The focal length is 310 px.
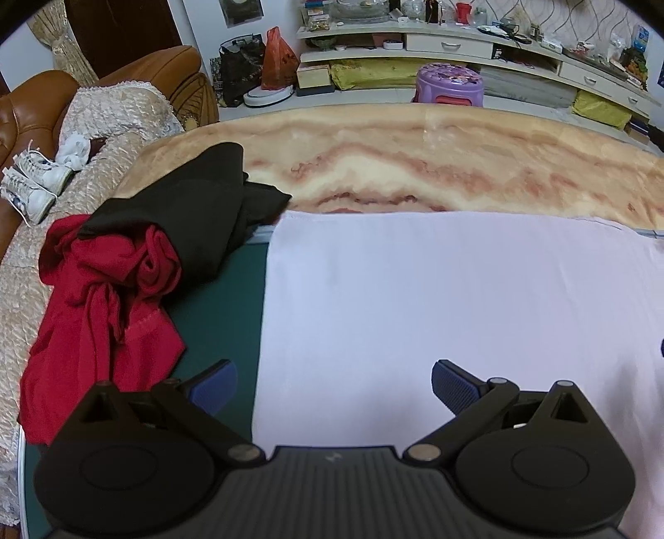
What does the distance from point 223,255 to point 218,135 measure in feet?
1.052

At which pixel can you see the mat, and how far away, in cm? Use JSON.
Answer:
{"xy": [224, 307], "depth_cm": 25.4}

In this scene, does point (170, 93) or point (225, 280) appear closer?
point (225, 280)

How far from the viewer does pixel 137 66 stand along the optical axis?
2.646 ft

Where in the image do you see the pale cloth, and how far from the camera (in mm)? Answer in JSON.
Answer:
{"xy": [436, 299], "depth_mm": 237}

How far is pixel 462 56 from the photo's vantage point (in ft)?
3.966

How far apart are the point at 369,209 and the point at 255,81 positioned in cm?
172.0

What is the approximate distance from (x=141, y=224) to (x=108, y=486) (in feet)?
0.719

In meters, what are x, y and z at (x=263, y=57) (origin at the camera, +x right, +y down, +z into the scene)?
(-0.425, -1.352, 1.424)

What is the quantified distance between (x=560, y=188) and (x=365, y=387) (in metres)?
0.363

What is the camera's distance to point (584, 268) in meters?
0.232

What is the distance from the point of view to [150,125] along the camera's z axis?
2.600 feet

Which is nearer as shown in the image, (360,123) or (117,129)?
(360,123)

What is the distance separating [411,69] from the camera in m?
1.349

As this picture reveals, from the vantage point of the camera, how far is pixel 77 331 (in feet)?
0.672

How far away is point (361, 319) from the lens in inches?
9.28

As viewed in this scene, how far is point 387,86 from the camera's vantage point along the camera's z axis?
4.786 ft

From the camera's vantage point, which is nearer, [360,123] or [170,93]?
[360,123]

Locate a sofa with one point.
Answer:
[50, 137]

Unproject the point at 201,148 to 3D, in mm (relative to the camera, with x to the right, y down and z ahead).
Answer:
(-223, -226, 440)
